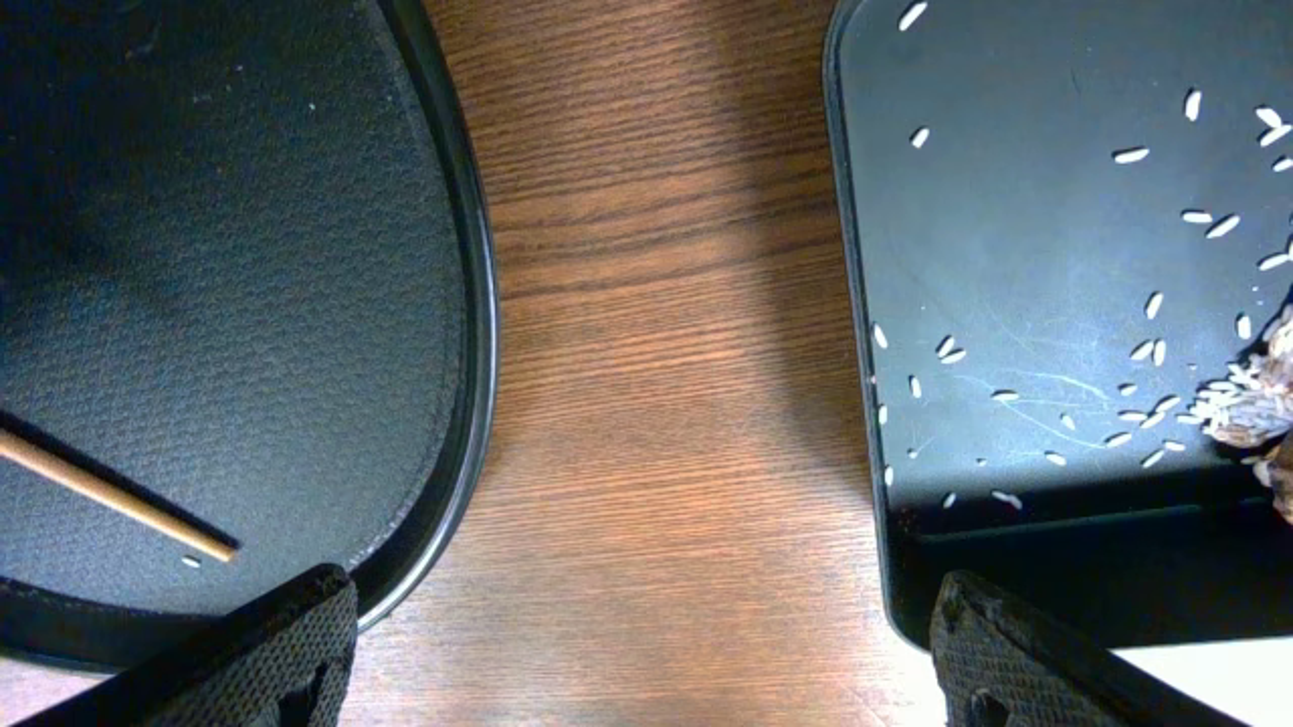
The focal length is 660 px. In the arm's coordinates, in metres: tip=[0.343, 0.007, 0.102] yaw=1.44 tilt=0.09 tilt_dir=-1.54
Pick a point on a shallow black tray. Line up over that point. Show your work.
Shallow black tray: at (1017, 239)
Spot straight below the gripper: (677, 320)
Offset right in the picture ≈ 0.089 m
Offset up in the picture ≈ 0.028 m
Picture right, in the arm's axes = (cos(yaw), sin(yaw)) = (cos(1.44), sin(1.44)) = (0.130, 0.991)
Picture up, in the arm's axes = (-sin(yaw), cos(yaw)) = (-0.991, 0.130)
Move = offset right * picture right + offset up * picture up = 0.089 * (0.130, 0.991) + 0.028 * (-0.991, 0.130) = (-0.016, 0.092) m
Target = tip + move = (0.343, 0.007) + (-0.016, 0.092) = (0.327, 0.099) m
Distance to move = sqrt((-0.016)^2 + 0.092^2) = 0.093 m
Lined up to begin with (within 0.02 m)? 0.093 >= 0.02, so no
